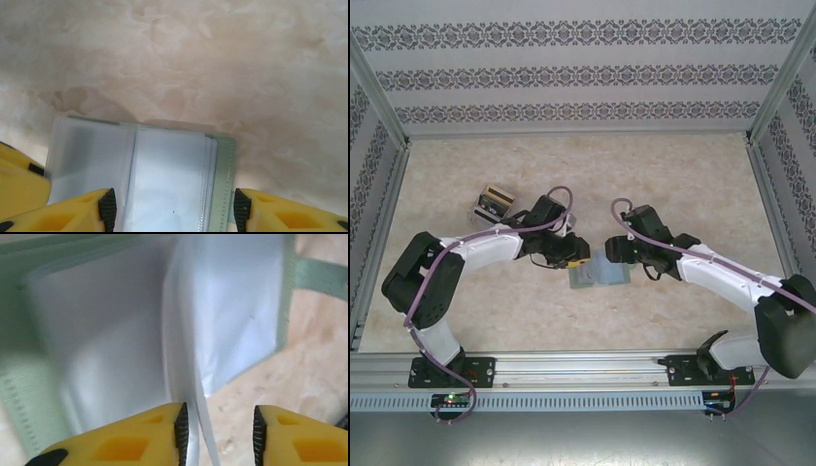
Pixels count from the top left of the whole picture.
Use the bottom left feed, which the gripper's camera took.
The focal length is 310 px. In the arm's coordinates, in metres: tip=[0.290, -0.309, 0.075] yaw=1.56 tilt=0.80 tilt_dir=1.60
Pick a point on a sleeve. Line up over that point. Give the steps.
Sleeve: pixel (190, 350)
Going straight down, the gripper lands at: (132, 354)
Error right in the picture ≈ 0.027 m
Error up in the picture ≈ -0.009 m
Picture right, in the arm's axes = (cos(yaw), sin(yaw)) = (cos(1.56), sin(1.56)) = (0.011, 1.000)
Picture up, in the arm's axes = (-sin(yaw), cos(yaw)) = (-1.000, 0.011)
Move = error right × picture right + error up × picture up = 0.027 × (0.011, 1.000) + (-0.009) × (-1.000, 0.011) = (0.009, 0.027) m
New position = tip + move = (0.290, -0.309) + (0.009, 0.027) = (0.299, -0.282) m
Distance to move = √(0.009² + 0.027²) = 0.028 m
Lined up to begin with (within 0.02 m)? 0.028 ≥ 0.02, so no
